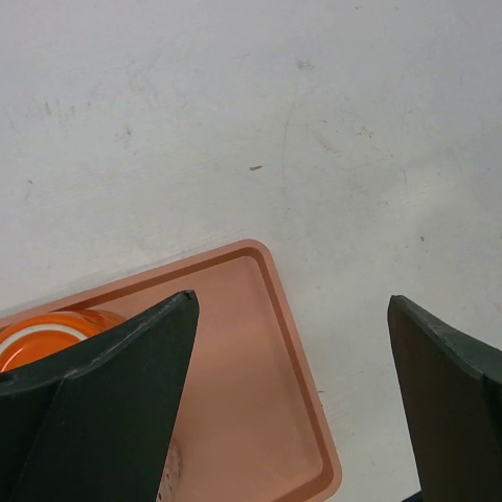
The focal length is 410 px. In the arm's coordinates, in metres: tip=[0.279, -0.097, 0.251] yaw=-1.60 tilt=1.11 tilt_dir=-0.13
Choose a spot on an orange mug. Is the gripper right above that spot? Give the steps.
Orange mug: at (38, 337)
Going straight down, the gripper lands at: (249, 326)
Error right in the picture ≈ -0.137 m
Error up in the picture ≈ -0.014 m
Picture right, in the arm's axes = (cos(yaw), sin(yaw)) = (cos(-1.60), sin(-1.60)) = (-0.029, -1.000)
Picture up, in the arm's axes = (-sin(yaw), cos(yaw)) = (1.000, -0.029)
Move = error right · picture right + error up · picture up = -0.137 · (-0.029, -1.000) + (-0.014) · (1.000, -0.029) = (-0.010, 0.137) m
Target = tip + move = (0.279, -0.097) + (-0.010, 0.137) = (0.269, 0.040) m
Distance to move = √((-0.010)² + 0.137²) = 0.137 m
Lined up (within 0.02 m)? 0.137 ≥ 0.02, so no
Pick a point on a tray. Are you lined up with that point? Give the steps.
Tray: at (251, 433)
Going straight down, the gripper lands at: (249, 326)
Error right in the picture ≈ 0.005 m
Error up in the picture ≈ -0.091 m
Picture right, in the arm's axes = (cos(yaw), sin(yaw)) = (cos(-1.60), sin(-1.60)) = (-0.029, -1.000)
Picture up, in the arm's axes = (-sin(yaw), cos(yaw)) = (1.000, -0.029)
Move = error right · picture right + error up · picture up = 0.005 · (-0.029, -1.000) + (-0.091) · (1.000, -0.029) = (-0.091, -0.002) m
Target = tip + move = (0.279, -0.097) + (-0.091, -0.002) = (0.188, -0.099) m
Distance to move = √((-0.091)² + (-0.002)²) = 0.091 m
Lined up (within 0.02 m)? 0.091 ≥ 0.02, so no
